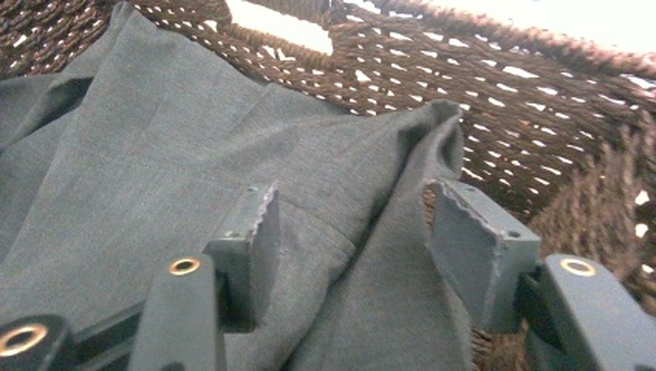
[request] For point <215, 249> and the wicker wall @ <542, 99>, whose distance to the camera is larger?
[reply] the wicker wall @ <542, 99>
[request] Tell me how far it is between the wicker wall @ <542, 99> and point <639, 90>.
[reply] 34 millimeters
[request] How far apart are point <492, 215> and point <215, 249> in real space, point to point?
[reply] 62 millimeters
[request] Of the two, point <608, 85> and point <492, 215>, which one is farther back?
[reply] point <608, 85>
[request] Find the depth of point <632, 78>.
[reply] 134 millimeters
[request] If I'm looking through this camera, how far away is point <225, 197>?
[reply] 192 millimeters
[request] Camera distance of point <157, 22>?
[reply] 255 millimeters
